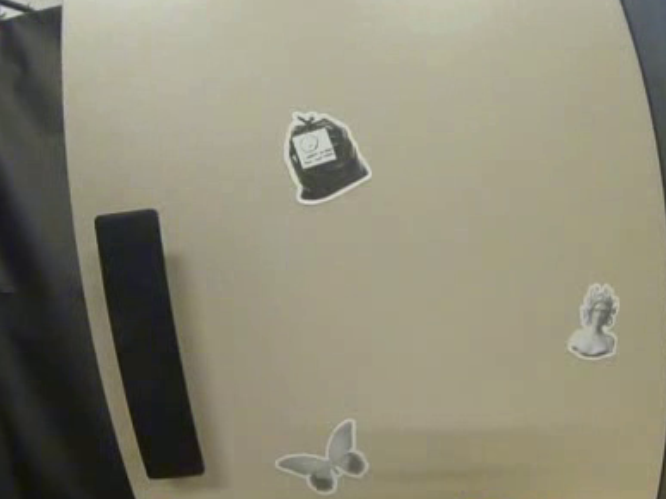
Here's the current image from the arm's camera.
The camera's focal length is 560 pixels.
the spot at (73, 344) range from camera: 884 mm.
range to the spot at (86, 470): 860 mm.
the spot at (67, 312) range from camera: 890 mm.
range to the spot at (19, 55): 1043 mm.
